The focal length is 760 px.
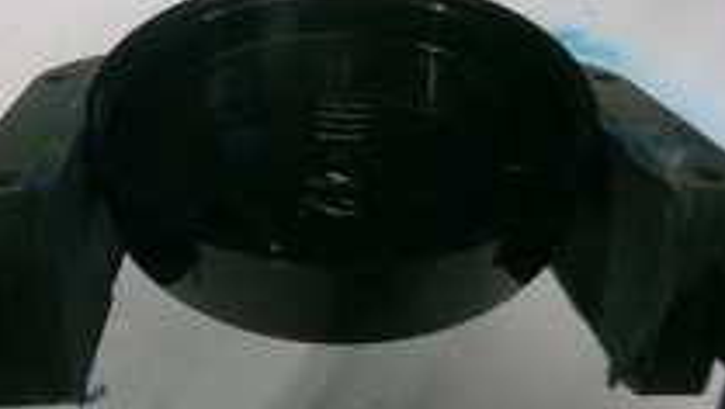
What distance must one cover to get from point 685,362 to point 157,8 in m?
0.140

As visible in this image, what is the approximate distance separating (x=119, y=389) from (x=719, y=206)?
0.348ft

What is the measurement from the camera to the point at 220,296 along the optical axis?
0.263 ft

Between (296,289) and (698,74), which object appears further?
(698,74)

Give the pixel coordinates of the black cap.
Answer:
(338,164)

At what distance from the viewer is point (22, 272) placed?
2.86 inches

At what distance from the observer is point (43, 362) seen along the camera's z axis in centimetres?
7.6

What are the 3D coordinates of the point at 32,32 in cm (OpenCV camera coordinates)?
(-8.1, -4.2, 17.6)

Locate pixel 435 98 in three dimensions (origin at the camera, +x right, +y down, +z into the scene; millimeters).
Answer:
(10, -15, 111)

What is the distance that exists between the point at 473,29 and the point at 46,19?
0.118 metres

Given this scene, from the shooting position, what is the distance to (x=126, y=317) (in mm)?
144

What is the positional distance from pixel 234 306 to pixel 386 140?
0.127ft

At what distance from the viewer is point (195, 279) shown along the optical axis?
0.262ft

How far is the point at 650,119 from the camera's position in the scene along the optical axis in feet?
0.307

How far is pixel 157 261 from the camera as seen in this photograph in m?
0.082

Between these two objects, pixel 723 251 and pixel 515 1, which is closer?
pixel 723 251

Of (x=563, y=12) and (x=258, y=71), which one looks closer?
(x=258, y=71)

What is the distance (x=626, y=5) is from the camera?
173 mm
